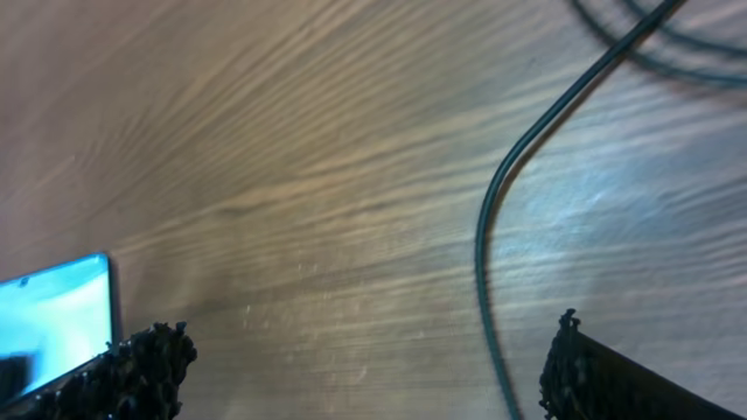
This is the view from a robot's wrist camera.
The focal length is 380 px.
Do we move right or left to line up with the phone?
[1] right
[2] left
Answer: 2
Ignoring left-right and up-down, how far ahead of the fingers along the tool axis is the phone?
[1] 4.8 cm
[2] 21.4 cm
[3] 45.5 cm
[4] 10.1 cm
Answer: 2
